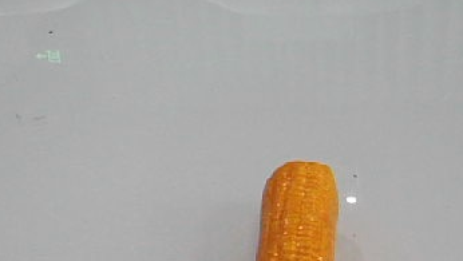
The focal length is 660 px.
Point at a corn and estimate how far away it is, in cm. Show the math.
Location: (301, 217)
Edges: (261, 227), (336, 231)
Span in the image = sqrt((336 - 261)**2 + (231 - 227)**2) = 75 px
True span ~ 3.9 cm
Distance = focal length * true span / span in the image = 660 * 3.9 / 75 = 34.3 cm
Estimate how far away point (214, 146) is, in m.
0.496
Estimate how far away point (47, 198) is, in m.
0.455
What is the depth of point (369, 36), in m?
0.654
